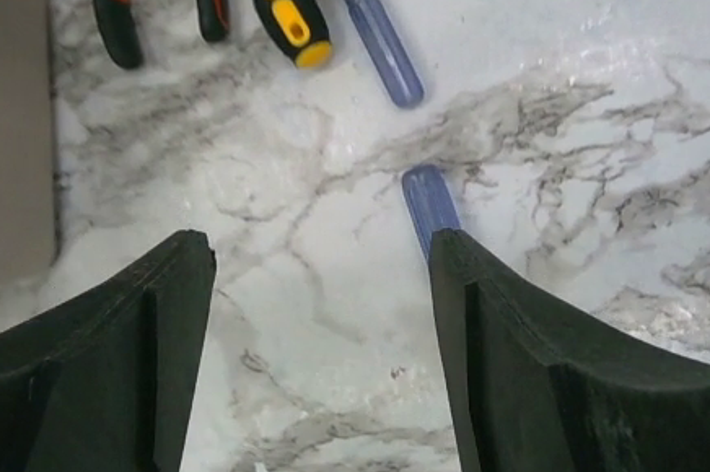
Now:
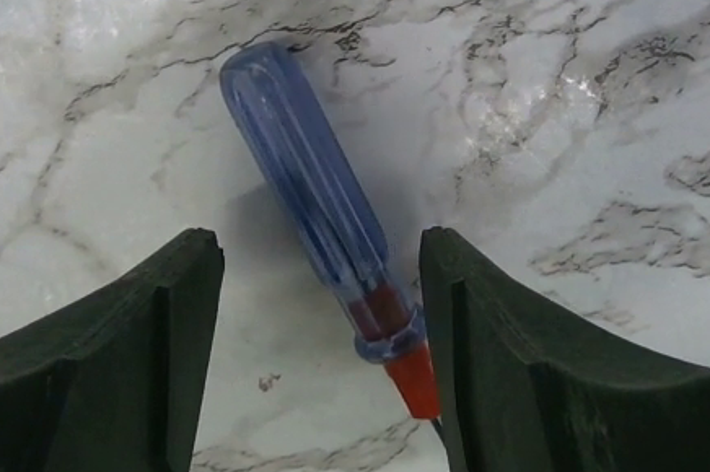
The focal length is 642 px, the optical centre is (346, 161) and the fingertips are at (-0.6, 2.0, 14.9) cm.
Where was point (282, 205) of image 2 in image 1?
[420, 256]
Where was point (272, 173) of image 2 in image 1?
[421, 232]
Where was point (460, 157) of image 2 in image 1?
[530, 244]
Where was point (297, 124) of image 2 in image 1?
[438, 207]
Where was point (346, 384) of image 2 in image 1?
[443, 383]
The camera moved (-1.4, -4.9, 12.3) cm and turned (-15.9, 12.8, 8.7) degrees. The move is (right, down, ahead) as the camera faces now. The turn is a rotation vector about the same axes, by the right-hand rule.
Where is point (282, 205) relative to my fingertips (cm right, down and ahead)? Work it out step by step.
Same point in image 1: (420, 256)
Lens distortion: small
Corrected for the turn = (420, 256) rotated by (15.9, -12.8, -8.7) degrees = (275, 75)
Shift in y = 75 - 205 = -130 px
Pixels from centre = 75 - 161 = -86 px
Depth = (focal length * move down - pixels from centre * move ahead) / shift = (642 * (-4.9) - (-86) * 12.3) / (-130) = (-3145.8 - (-1057.8)) / (-130) = -2088 / (-130) = 16.1 cm
Right of the camera = (x - centre x) * depth / focal length = (282 - 346) * 16.1 / 642 = -1.6 cm
Down from the camera = (y - centre y) * depth / focal length = (205 - 161) * 16.1 / 642 = 1.1 cm
Offset = (right, down, depth) - fingertips = (-1.6, 1.1, 16.1) - (-0.6, 2.0, 14.9) = (-1.0, -0.9, 1.2) cm
Between the fingers? maybe
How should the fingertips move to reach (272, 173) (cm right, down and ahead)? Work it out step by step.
Same point in image 1: (421, 232)
Lens distortion: small
Corrected for the turn = (421, 232) rotated by (15.9, -12.8, -8.7) degrees = (273, 51)
Shift in y = 51 - 173 = -122 px
Pixels from centre = 51 - 161 = -110 px
Depth = (focal length * move down - pixels from centre * move ahead) / shift = (642 * (-4.9) - (-110) * 12.3) / (-122) = (-3145.8 - (-1353)) / (-122) = -1792.8 / (-122) = 14.7 cm
Right of the camera = (x - centre x) * depth / focal length = (272 - 346) * 14.7 / 642 = -1.7 cm
Down from the camera = (y - centre y) * depth / focal length = (173 - 161) * 14.7 / 642 = 0.3 cm
Offset = (right, down, depth) - fingertips = (-1.7, 0.3, 14.7) - (-0.6, 2.0, 14.9) = (-1.1, -1.7, -0.2) cm
Between the fingers? maybe
